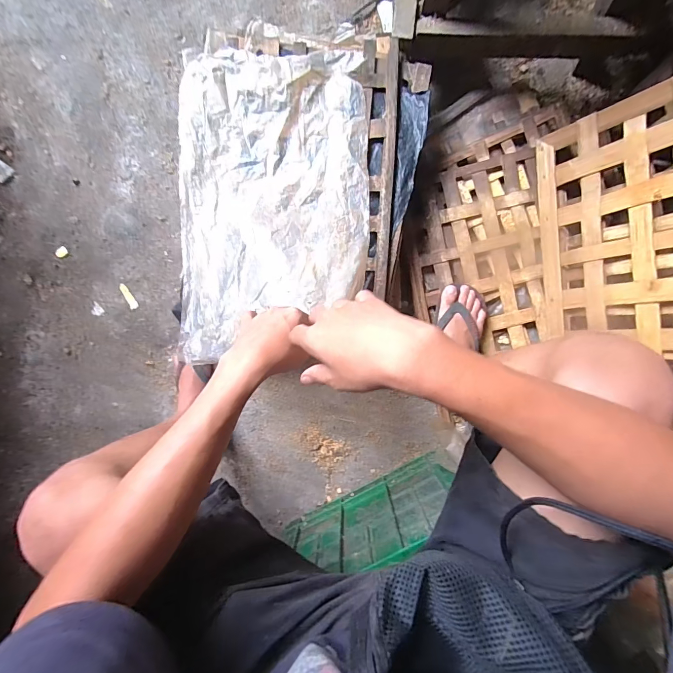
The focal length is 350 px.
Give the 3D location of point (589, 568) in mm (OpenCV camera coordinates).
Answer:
(209, 192, 291)

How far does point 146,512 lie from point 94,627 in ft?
0.24

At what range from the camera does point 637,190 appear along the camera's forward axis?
0.55 meters

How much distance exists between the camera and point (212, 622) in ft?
1.07

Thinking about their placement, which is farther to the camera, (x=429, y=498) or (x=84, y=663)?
(x=429, y=498)

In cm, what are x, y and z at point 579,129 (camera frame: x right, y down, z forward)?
(41.3, -35.1, 60.1)

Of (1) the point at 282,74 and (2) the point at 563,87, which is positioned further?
(2) the point at 563,87

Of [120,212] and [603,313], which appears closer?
[603,313]

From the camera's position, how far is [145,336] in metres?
0.76

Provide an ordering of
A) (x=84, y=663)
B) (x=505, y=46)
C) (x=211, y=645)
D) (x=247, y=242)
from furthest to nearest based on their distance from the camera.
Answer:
(x=505, y=46)
(x=247, y=242)
(x=211, y=645)
(x=84, y=663)

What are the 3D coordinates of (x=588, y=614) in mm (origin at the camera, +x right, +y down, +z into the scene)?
(227, 251, 319)

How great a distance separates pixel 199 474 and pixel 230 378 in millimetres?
87

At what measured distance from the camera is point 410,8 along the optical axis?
598mm

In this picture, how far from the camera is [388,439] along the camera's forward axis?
2.481 ft

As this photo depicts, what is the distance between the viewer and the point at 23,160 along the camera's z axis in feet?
2.28

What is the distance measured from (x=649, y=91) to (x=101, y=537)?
865 millimetres

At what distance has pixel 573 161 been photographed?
0.61 m

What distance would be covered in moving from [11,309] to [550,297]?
106.9 cm

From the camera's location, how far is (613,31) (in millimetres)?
583

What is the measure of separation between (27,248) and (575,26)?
3.566 ft

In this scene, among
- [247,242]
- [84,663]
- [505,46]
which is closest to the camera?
[84,663]

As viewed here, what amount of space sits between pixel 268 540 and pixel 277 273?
36.4 centimetres

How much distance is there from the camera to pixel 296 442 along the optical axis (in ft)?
2.49
